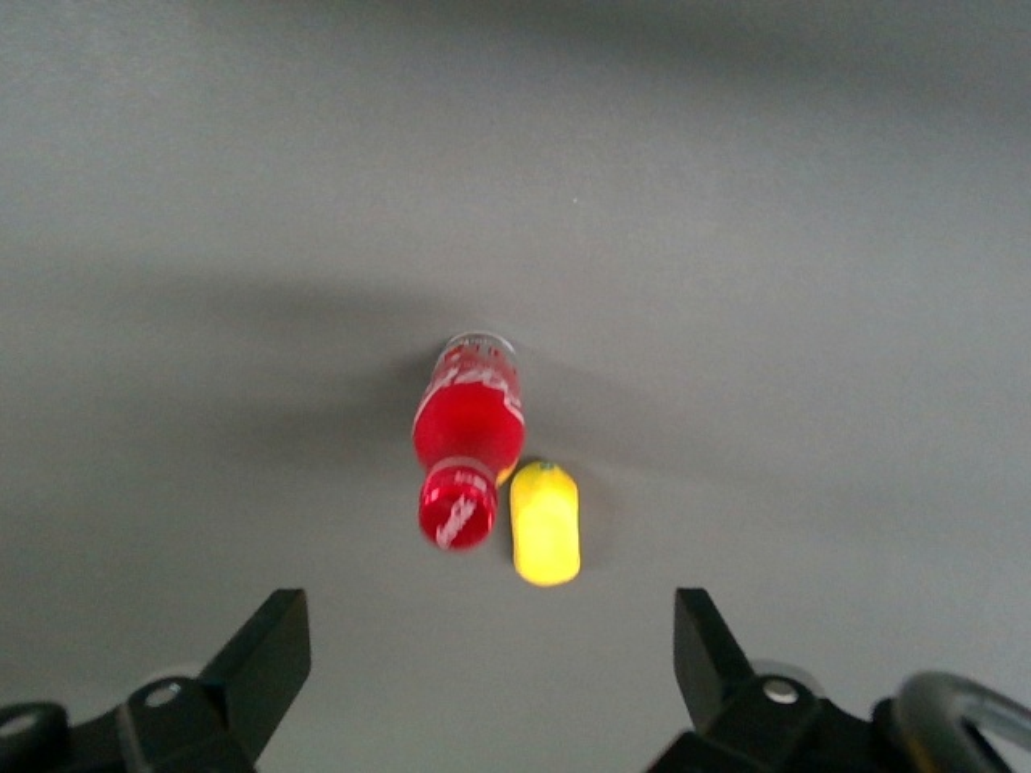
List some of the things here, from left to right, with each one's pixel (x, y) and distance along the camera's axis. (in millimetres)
1. red soda bottle: [469, 427]; 259 mm
2. yellow toy corn: [543, 496]; 369 mm

